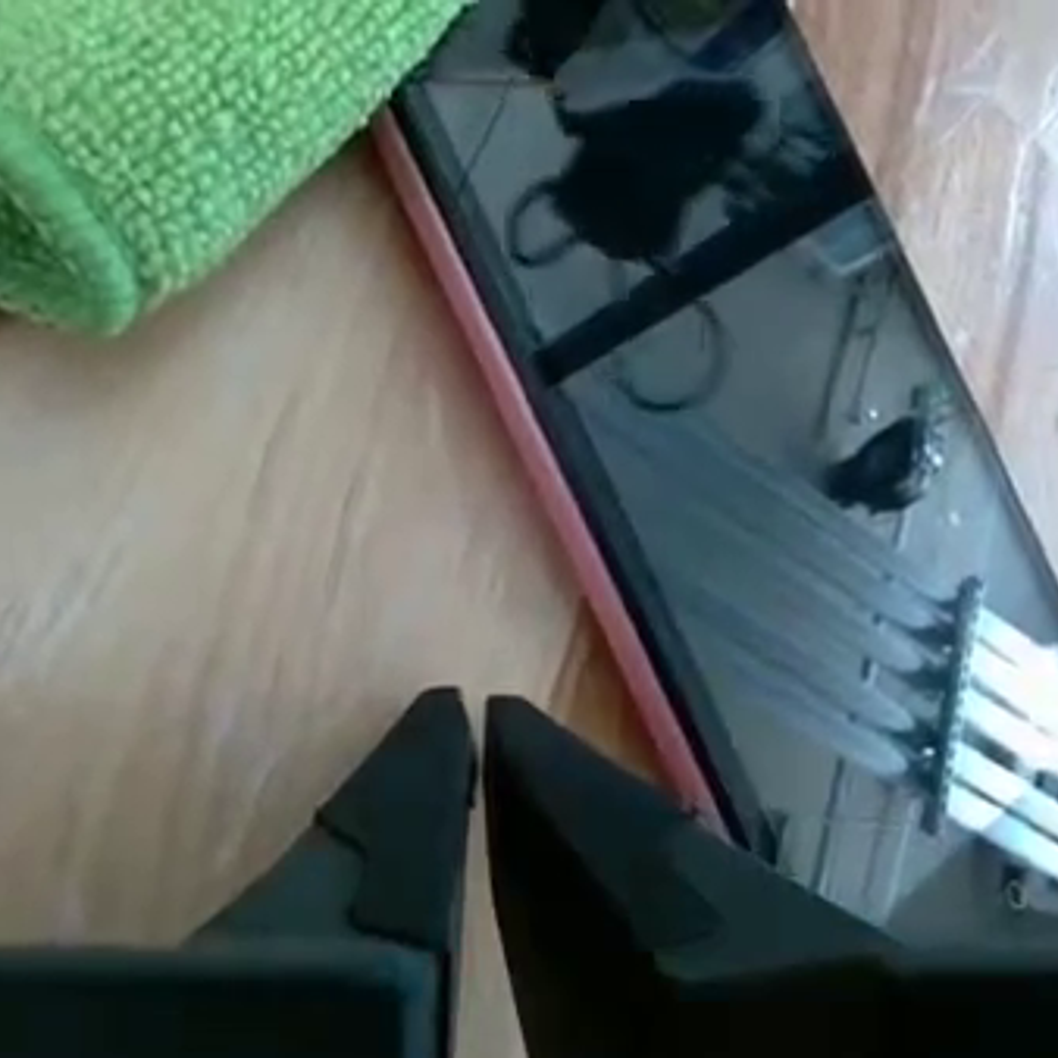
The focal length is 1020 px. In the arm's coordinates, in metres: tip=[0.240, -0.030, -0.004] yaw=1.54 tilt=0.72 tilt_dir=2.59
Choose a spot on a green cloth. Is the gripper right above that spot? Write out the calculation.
Green cloth: pixel (61, 142)
Spot straight below the gripper: (463, 753)
Gap right in the picture ≈ -0.049 m
Gap up in the picture ≈ 0.049 m
Picture right, in the arm's axes = (cos(yaw), sin(yaw)) = (cos(1.54), sin(1.54)) = (0.031, 1.000)
Picture up, in the arm's axes = (-sin(yaw), cos(yaw)) = (-1.000, 0.031)
Move = gap right * picture right + gap up * picture up = -0.049 * (0.031, 1.000) + 0.049 * (-1.000, 0.031) = (-0.051, -0.047) m
New position = tip + move = (0.240, -0.030) + (-0.051, -0.047) = (0.189, -0.077) m
Length of the move = sqrt((-0.051)^2 + (-0.047)^2) = 0.069 m
Lined up (within 0.02 m)? 0.069 >= 0.02, so no
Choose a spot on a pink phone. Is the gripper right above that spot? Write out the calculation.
Pink phone: pixel (890, 734)
Spot straight below the gripper: (463, 753)
Gap right in the picture ≈ 0.058 m
Gap up in the picture ≈ 0.004 m
Picture right, in the arm's axes = (cos(yaw), sin(yaw)) = (cos(1.54), sin(1.54)) = (0.031, 1.000)
Picture up, in the arm's axes = (-sin(yaw), cos(yaw)) = (-1.000, 0.031)
Move = gap right * picture right + gap up * picture up = 0.058 * (0.031, 1.000) + 0.004 * (-1.000, 0.031) = (-0.002, 0.058) m
New position = tip + move = (0.240, -0.030) + (-0.002, 0.058) = (0.238, 0.028) m
Length of the move = sqrt((-0.002)^2 + 0.058^2) = 0.058 m
Lined up (within 0.02 m)? 0.058 >= 0.02, so no
